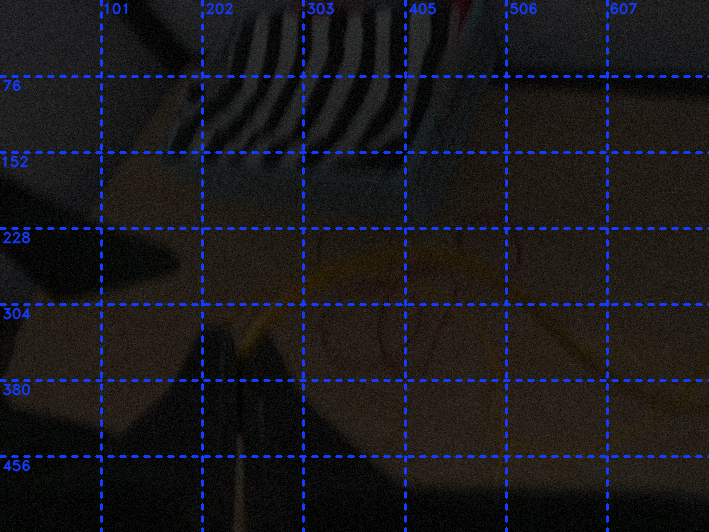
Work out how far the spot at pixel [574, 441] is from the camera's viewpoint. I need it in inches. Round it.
21 inches
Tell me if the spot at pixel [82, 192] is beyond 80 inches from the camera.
nope
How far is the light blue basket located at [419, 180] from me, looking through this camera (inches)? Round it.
25 inches
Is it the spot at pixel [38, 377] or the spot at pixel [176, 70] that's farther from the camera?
the spot at pixel [176, 70]
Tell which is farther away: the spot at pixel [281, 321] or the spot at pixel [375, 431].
the spot at pixel [281, 321]
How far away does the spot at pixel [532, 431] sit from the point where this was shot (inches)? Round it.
22 inches
